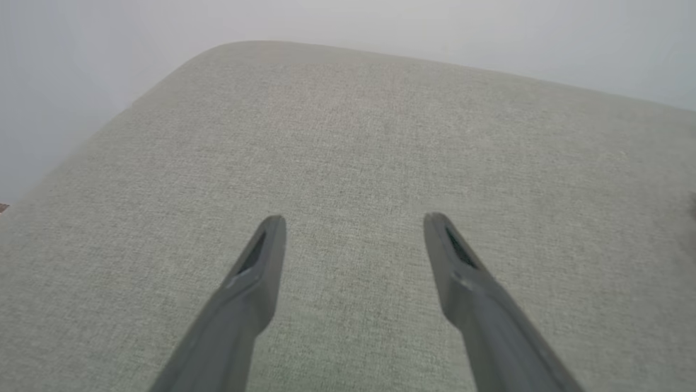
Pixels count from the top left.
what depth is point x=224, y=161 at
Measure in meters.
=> 0.261 meters
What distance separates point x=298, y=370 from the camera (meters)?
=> 0.169 meters
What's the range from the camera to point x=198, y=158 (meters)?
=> 0.265 meters
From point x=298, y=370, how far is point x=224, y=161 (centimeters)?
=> 15.9 centimeters
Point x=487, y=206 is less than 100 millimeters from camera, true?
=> no
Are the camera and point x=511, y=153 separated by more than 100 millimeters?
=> yes
